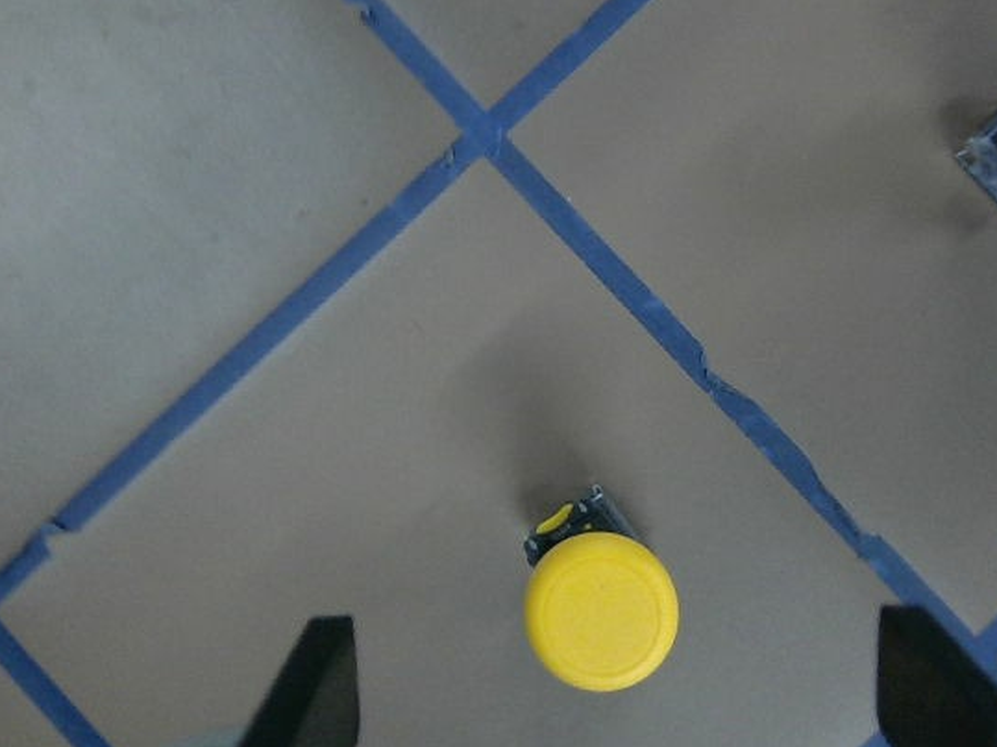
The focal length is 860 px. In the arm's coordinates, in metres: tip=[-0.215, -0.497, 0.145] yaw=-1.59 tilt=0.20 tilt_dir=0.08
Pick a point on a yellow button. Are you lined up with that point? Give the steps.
Yellow button: at (600, 614)
Going straight down, the gripper lands at: (598, 555)
Error right in the picture ≈ 0.000 m
Error up in the picture ≈ -0.016 m
Picture right, in the arm's axes = (cos(yaw), sin(yaw)) = (cos(-1.59), sin(-1.59)) = (-0.019, -1.000)
Picture up, in the arm's axes = (-sin(yaw), cos(yaw)) = (1.000, -0.019)
Move = error right × picture right + error up × picture up = 0.000 × (-0.019, -1.000) + (-0.016) × (1.000, -0.019) = (-0.016, 0.000) m
New position = tip + move = (-0.215, -0.497) + (-0.016, 0.000) = (-0.231, -0.497) m
Length of the move = √((-0.016)² + 0.000²) = 0.016 m
Lined up (within 0.02 m)? 0.016 < 0.02, so yes
